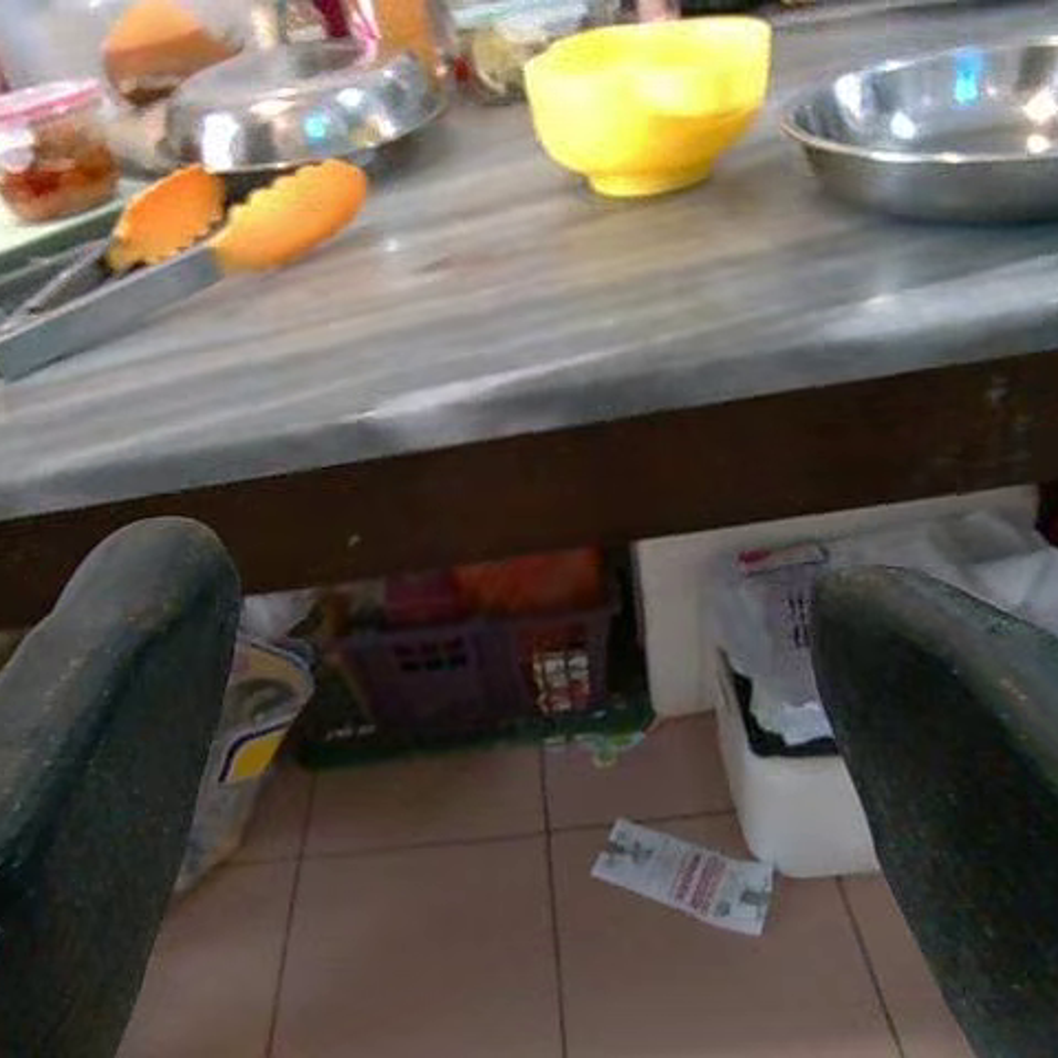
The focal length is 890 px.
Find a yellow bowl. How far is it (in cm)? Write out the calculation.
Location: (646, 100)
Edges: (532, 122), (765, 98)
Span in pixels = √((765 − 532)² + (122 − 98)²) = 234 px
Real span ≈ 9.5 cm
Depth = focal length × real span / span in pixels = 890 × 9.5 / 234 = 36.1 cm
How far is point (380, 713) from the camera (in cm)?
103.3
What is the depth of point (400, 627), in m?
0.968
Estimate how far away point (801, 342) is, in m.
0.262
